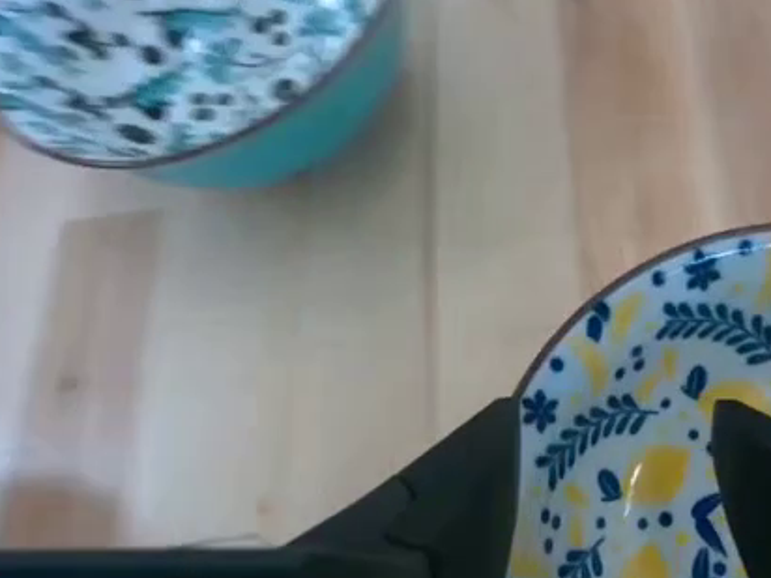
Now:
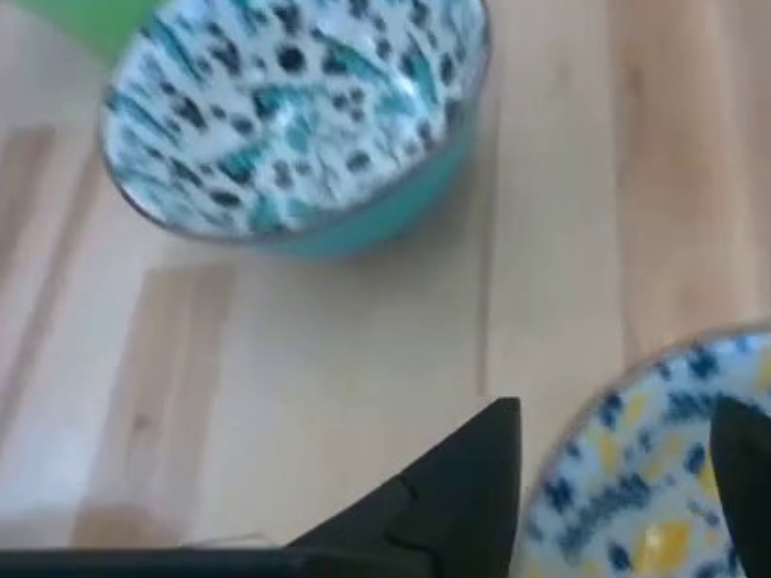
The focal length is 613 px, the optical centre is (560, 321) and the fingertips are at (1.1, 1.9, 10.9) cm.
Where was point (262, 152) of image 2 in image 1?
[176, 83]
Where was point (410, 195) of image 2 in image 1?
[330, 109]
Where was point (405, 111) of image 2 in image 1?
[334, 32]
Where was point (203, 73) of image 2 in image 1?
out of view
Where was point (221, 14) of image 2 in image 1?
out of view
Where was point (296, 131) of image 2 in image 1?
[213, 60]
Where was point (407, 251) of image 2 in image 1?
[338, 183]
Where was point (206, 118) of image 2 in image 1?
[107, 47]
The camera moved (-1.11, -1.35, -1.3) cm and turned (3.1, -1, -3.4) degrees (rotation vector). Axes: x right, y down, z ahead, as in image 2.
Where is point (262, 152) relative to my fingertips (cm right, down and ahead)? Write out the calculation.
Same point in image 1: (176, 83)
Lens distortion: small
With the camera's turn undone = (176, 83) rotated by (-3.1, 1, 3.4) degrees = (211, 101)
Shift in x = 211 - 262 = -51 px
Pixels from centre = 211 - 560 = -349 px
Depth = (focal length * move right - pixels from centre * move ahead) / shift = (613 * (-1.11) - (-349) * (-1.3)) / (-51) = (-680.43 - 453.7) / (-51) = -1134.13 / (-51) = 22.2 cm
Right of the camera = (x - centre x) * depth / focal length = (262 - 560) * 22.2 / 613 = -10.8 cm
Down from the camera = (y - centre y) * depth / focal length = (152 - 321) * 22.2 / 613 = -6.1 cm
From the fingertips = (right, down, depth) - fingertips = (-10.8, -6.1, 22.2) - (1.1, 1.9, 10.9) = (-11.9, -8.0, 11.3) cm
Between the fingers? no
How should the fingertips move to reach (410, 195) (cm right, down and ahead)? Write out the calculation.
Same point in image 1: (330, 109)
Lens distortion: small
With the camera's turn undone = (330, 109) rotated by (-3.1, 1, 3.4) degrees = (358, 134)
Shift in y = 134 - 195 = -61 px
Pixels from centre = 134 - 321 = -187 px
Depth = (focal length * move down - pixels from centre * move ahead) / shift = (613 * (-1.35) - (-187) * (-1.3)) / (-61) = (-827.55 - 243.1) / (-61) = -1070.65 / (-61) = 17.6 cm
Right of the camera = (x - centre x) * depth / focal length = (410 - 560) * 17.6 / 613 = -4.3 cm
Down from the camera = (y - centre y) * depth / focal length = (195 - 321) * 17.6 / 613 = -3.6 cm
From the fingertips = (right, down, depth) - fingertips = (-4.3, -3.6, 17.6) - (1.1, 1.9, 10.9) = (-5.4, -5.5, 6.7) cm
Between the fingers? no
